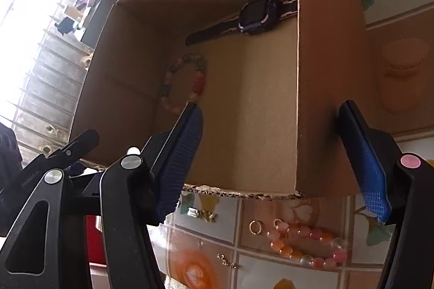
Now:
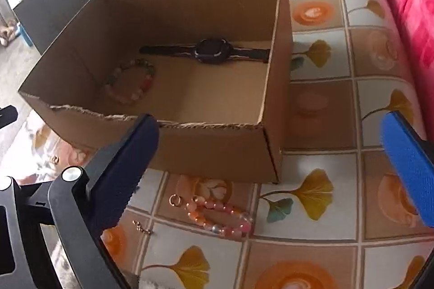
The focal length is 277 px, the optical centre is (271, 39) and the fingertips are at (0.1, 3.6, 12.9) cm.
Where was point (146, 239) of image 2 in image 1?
[234, 274]
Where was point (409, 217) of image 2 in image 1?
out of view
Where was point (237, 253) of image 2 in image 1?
[334, 285]
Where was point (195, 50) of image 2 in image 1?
[238, 22]
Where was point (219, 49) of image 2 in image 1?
[265, 12]
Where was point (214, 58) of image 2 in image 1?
[261, 26]
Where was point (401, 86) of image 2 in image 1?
out of view
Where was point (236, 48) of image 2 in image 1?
[286, 2]
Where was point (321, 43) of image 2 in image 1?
out of view
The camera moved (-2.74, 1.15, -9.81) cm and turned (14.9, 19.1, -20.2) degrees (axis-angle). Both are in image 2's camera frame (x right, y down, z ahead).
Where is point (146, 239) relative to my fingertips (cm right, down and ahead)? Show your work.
Match in image 1: (234, 274)
Lens distortion: too large to triangulate
Estimated depth ~ 17.8 cm
Right of the camera ~ -11.0 cm
Down from the camera ~ 17.8 cm
Offset = (right, down, depth) - fingertips = (-11.0, 17.8, 17.8) - (0.1, 3.6, 12.9) = (-11.1, 14.2, 4.9) cm
Between the fingers? no
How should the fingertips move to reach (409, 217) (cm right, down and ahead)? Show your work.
Match in image 1: out of view, so can't triangulate
Estimated depth ~ 17.0 cm
Right of the camera ~ 11.3 cm
Down from the camera ~ 14.6 cm
Offset = (right, down, depth) - fingertips = (11.3, 14.6, 17.0) - (0.1, 3.6, 12.9) = (11.2, 11.0, 4.1) cm
Between the fingers? no
